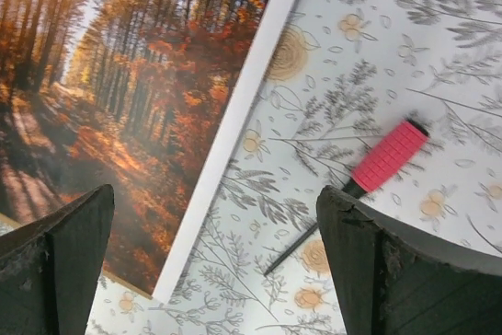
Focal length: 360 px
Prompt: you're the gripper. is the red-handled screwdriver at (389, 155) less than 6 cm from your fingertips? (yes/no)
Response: No.

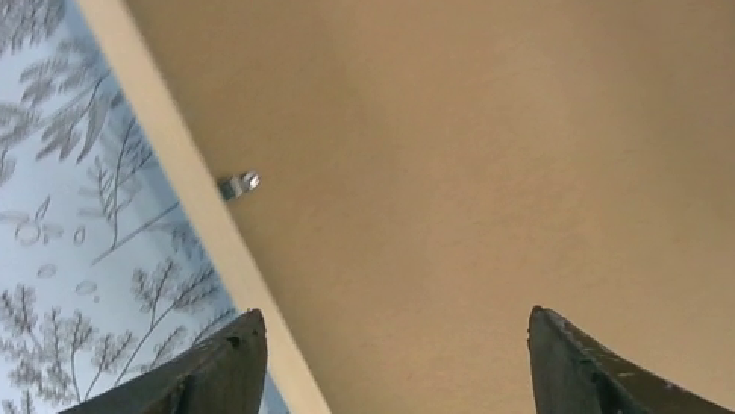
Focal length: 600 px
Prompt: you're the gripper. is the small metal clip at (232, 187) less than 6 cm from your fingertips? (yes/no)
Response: No.

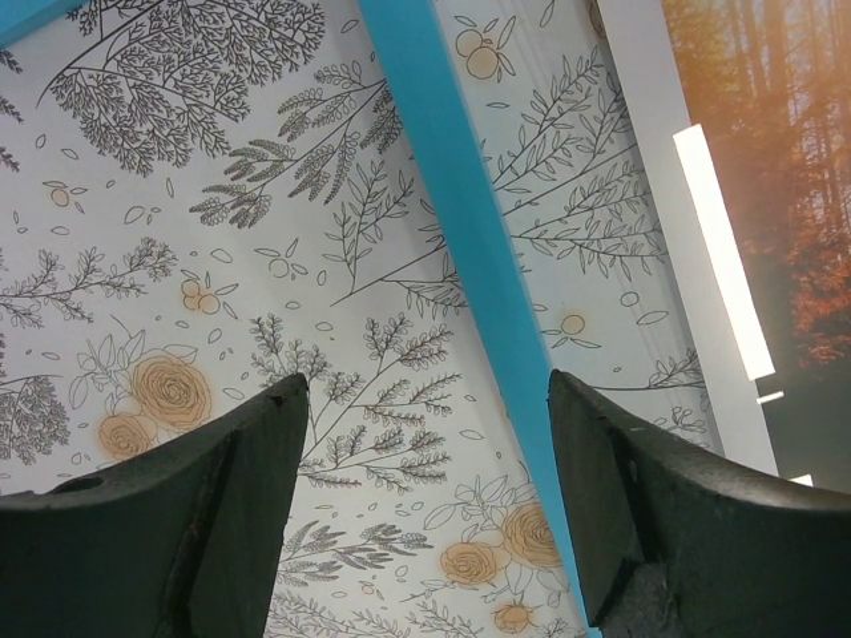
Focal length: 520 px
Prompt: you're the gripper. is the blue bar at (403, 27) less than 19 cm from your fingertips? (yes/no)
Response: Yes.

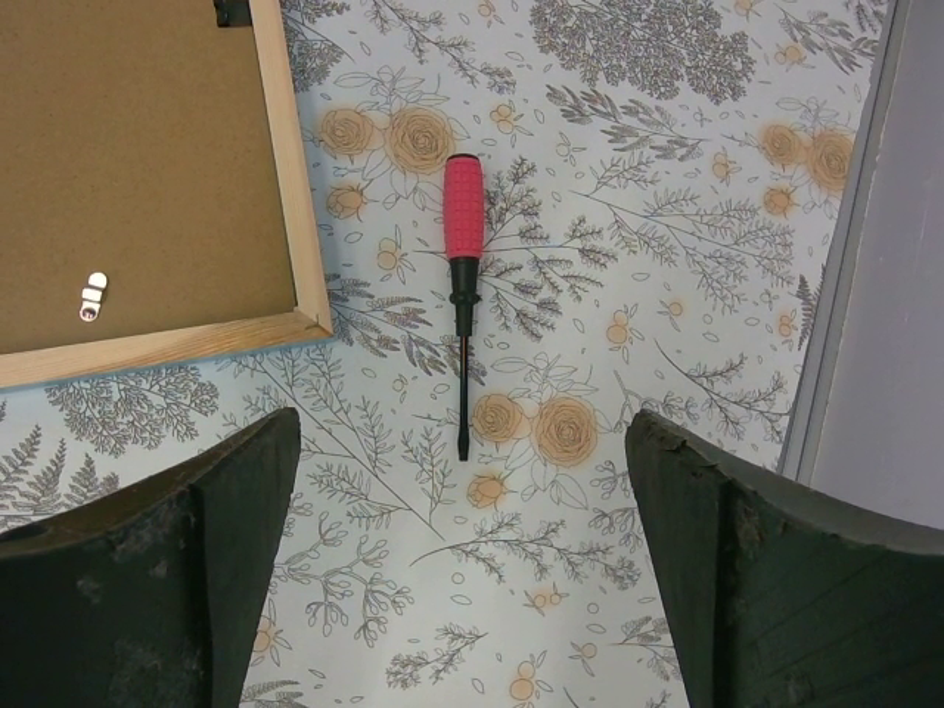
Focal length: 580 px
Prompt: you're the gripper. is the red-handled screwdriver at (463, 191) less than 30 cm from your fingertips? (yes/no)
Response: Yes.

